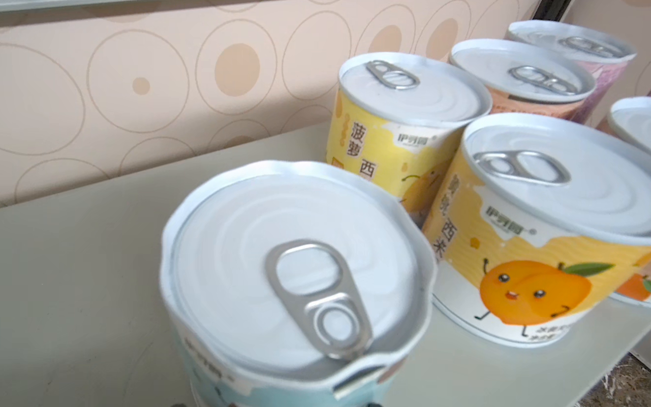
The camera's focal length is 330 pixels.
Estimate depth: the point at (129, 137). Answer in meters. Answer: 0.363 m
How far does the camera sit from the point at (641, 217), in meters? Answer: 0.124 m
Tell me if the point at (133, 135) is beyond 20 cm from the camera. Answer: Yes
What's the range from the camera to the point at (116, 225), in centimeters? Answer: 16.1 cm
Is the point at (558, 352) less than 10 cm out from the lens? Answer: No
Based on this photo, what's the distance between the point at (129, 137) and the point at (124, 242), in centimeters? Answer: 26.2 cm
